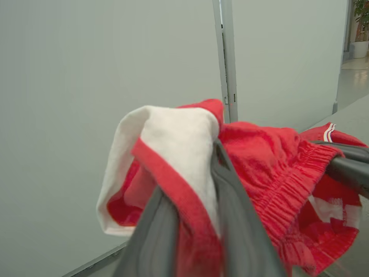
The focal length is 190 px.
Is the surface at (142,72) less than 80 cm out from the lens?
Yep.
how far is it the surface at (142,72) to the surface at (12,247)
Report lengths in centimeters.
About 63.3 cm.
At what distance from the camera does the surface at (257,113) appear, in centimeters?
About 89.0 cm.
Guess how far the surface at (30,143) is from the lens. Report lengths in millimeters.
About 491 mm.
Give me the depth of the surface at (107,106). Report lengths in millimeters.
About 557 mm.
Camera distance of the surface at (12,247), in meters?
About 0.536 m.
